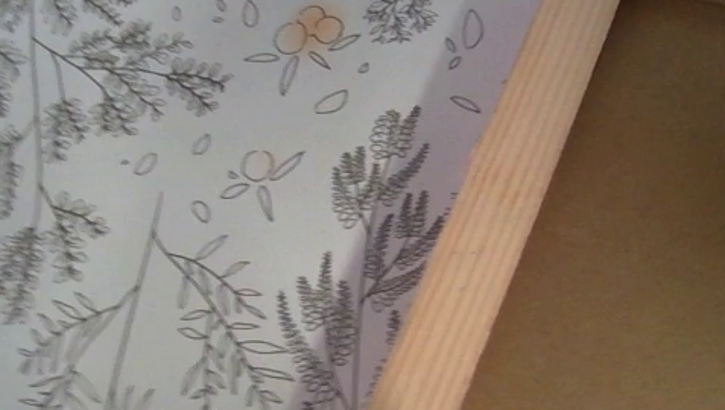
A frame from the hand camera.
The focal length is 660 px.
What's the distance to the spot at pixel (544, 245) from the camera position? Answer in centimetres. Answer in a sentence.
From the viewpoint of this photo, the spot at pixel (544, 245) is 13.6 centimetres away.

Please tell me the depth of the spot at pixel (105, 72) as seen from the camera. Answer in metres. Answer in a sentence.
Looking through the camera, the spot at pixel (105, 72) is about 0.175 metres away.

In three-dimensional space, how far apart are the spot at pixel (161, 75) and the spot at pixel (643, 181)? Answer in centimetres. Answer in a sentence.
The segment joining the spot at pixel (161, 75) and the spot at pixel (643, 181) has a length of 11.8 centimetres.

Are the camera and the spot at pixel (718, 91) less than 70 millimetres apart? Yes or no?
no

